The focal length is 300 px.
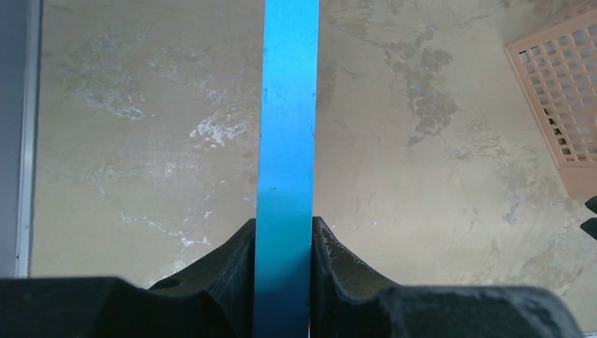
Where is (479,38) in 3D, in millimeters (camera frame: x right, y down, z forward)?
(307, -233, 523)

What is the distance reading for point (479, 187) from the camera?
536 millimetres

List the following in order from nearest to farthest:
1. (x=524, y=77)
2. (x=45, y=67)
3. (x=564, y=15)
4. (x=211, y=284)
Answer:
(x=211, y=284)
(x=45, y=67)
(x=564, y=15)
(x=524, y=77)

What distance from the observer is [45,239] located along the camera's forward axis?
39.1 cm

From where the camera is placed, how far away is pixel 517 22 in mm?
539

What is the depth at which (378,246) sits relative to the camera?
1.630 ft

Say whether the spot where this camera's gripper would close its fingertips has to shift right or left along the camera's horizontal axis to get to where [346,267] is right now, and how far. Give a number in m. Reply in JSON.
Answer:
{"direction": "right", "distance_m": 0.020}

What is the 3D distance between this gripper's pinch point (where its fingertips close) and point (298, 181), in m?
0.047

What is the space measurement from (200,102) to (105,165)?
0.497ft

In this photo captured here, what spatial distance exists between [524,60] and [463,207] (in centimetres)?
27.5

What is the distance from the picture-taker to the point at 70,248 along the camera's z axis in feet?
1.303

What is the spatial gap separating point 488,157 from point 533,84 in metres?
0.148

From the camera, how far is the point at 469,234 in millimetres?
536

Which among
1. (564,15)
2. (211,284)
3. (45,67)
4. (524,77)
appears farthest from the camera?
(524,77)

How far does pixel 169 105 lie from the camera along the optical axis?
0.416m

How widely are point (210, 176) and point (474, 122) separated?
0.454 meters

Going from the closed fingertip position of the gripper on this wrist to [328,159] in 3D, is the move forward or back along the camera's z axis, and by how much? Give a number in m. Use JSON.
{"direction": "forward", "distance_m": 0.323}

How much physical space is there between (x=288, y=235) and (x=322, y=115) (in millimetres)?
376

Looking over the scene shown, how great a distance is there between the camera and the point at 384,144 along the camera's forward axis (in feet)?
1.611

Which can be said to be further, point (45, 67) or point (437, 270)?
point (437, 270)

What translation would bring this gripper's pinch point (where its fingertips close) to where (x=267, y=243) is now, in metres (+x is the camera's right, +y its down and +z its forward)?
(-0.005, 0.000, -0.042)

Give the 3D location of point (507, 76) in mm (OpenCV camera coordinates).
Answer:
(369, -172, 539)

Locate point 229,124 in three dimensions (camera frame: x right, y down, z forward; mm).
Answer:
(-106, -69, 436)

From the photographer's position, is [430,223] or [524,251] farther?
[524,251]

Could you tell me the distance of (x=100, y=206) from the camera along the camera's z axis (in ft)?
1.322

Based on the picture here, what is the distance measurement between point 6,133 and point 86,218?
0.139m
